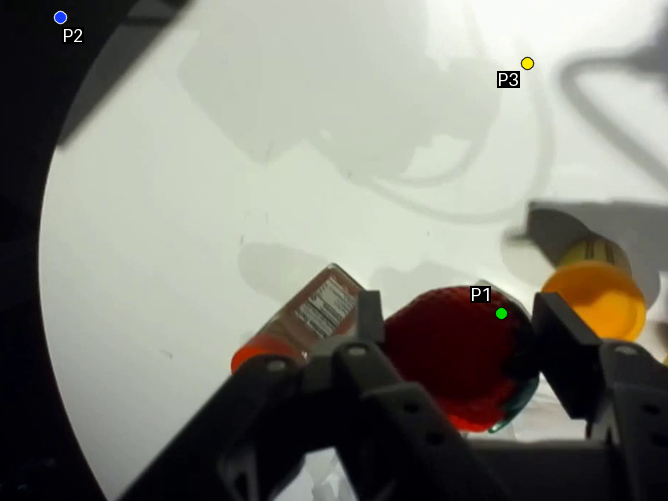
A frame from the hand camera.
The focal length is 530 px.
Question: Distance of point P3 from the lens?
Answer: 28 centimetres

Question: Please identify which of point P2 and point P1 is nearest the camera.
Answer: Point P1

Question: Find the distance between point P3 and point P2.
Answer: 152 centimetres

